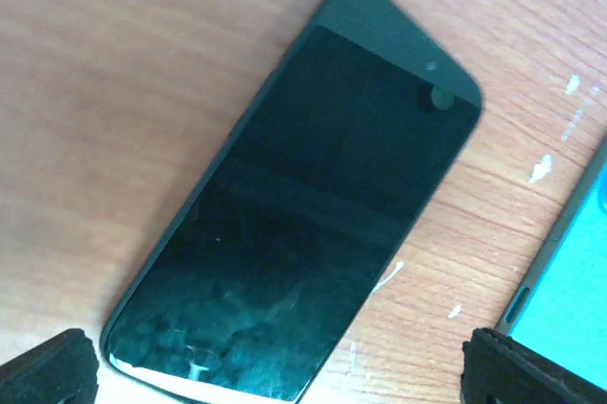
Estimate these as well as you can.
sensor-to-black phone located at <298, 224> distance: 137 millimetres
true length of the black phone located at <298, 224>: 150 millimetres
